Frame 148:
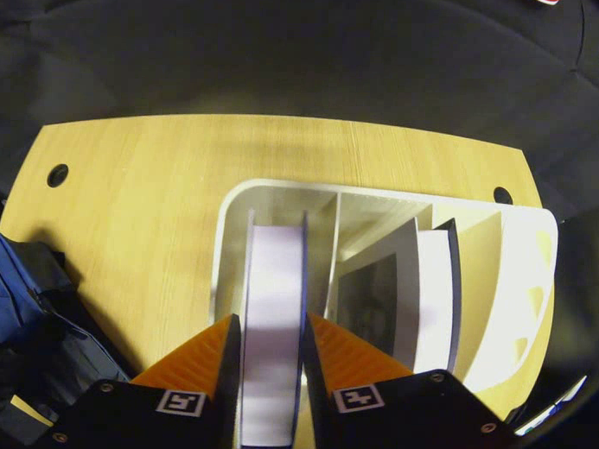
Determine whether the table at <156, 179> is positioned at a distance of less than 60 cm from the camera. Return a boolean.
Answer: True
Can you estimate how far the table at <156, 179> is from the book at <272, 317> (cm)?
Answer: ~33.1 cm
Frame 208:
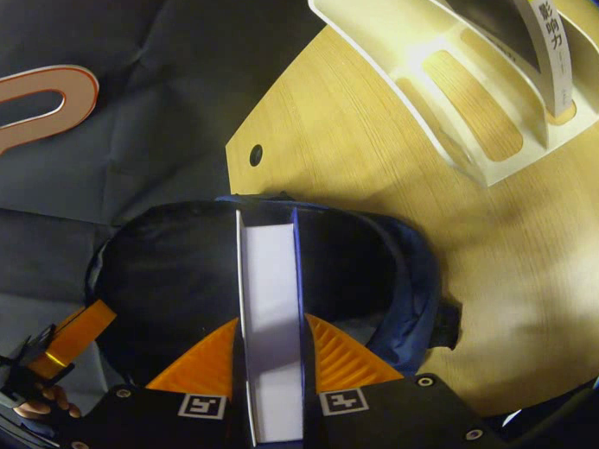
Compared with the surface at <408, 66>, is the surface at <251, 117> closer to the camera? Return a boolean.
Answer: False
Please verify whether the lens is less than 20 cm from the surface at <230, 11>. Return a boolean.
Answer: False
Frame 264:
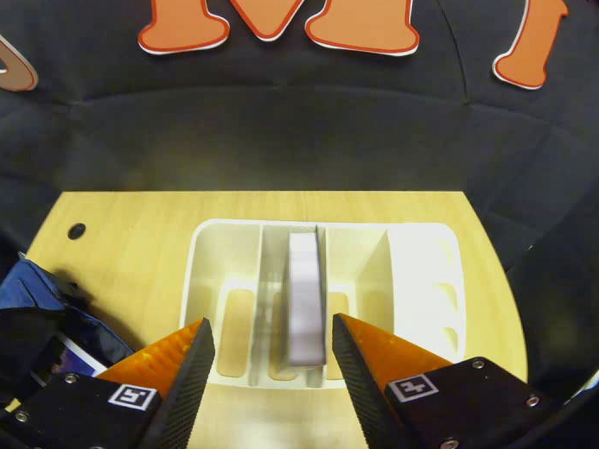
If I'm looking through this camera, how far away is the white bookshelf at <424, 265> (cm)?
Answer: ~32.4 cm
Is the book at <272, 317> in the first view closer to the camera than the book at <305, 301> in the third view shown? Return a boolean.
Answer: True
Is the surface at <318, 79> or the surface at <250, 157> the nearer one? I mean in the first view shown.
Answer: The surface at <318, 79>
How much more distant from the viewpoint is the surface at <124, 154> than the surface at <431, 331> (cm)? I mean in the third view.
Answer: ~16.2 cm
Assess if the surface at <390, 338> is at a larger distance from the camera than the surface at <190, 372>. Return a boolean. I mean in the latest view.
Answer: True
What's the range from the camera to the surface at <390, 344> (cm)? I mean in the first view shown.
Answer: ~15.5 cm
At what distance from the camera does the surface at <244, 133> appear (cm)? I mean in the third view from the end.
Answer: ~41.2 cm
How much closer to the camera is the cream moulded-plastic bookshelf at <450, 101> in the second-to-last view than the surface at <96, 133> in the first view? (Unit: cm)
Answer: 11.7 cm
